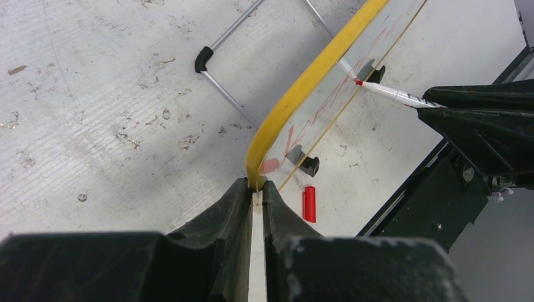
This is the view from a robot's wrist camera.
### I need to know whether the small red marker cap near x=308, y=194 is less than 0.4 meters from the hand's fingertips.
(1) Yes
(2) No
(1) Yes

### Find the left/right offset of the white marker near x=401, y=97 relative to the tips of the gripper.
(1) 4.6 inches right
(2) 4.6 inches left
(1) 4.6 inches right

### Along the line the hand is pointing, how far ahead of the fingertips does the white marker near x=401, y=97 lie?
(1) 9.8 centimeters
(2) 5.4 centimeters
(1) 9.8 centimeters

